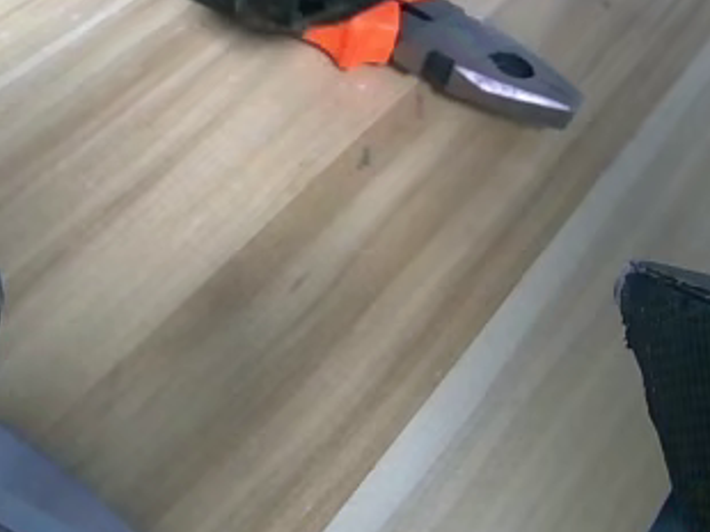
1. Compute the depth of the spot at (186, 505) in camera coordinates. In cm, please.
18.5 centimetres
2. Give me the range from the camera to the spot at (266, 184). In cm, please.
23.5 centimetres
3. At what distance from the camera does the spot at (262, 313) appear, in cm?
21.5 centimetres
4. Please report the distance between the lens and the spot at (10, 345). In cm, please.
19.5 centimetres
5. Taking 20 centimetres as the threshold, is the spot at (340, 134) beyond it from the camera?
yes
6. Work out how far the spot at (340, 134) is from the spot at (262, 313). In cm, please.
6.2 centimetres
